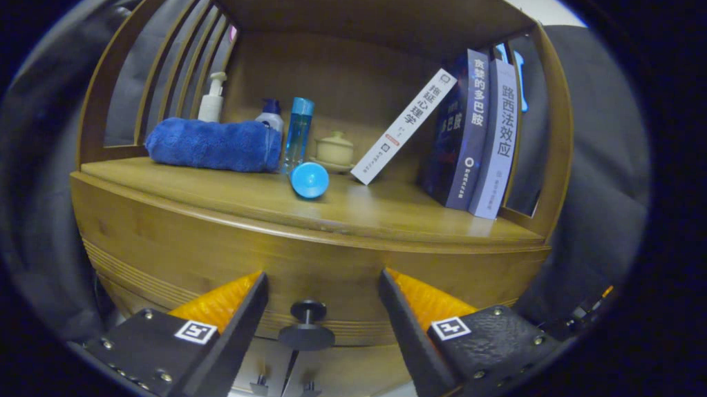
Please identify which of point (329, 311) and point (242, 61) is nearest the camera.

point (329, 311)

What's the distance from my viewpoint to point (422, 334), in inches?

2.9

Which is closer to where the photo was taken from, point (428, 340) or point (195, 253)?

point (428, 340)

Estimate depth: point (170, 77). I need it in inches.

8.4

